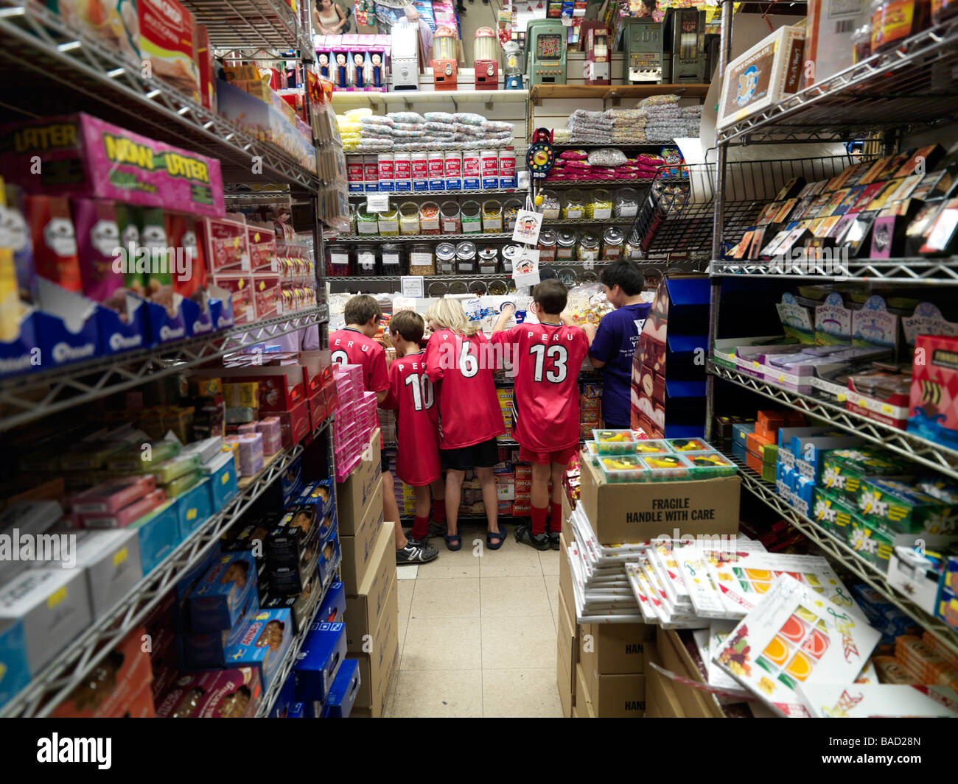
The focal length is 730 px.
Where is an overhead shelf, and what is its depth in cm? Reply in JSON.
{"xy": [613, 90], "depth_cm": 401.7}
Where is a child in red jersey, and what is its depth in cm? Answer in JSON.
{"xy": [544, 401], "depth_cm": 333.1}
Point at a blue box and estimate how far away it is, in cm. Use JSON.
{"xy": [223, 592], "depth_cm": 140.0}
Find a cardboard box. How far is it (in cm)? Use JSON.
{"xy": [658, 506], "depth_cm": 179.9}
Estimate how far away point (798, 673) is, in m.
1.38
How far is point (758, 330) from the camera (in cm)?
205.5
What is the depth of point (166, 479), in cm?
121.9
